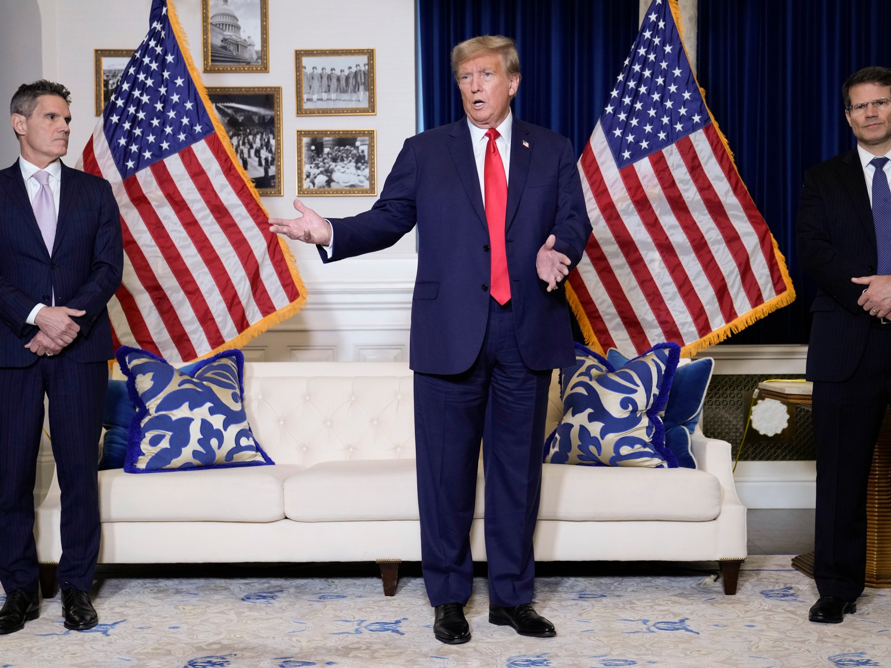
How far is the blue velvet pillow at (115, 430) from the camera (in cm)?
322.5
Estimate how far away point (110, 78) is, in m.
4.574
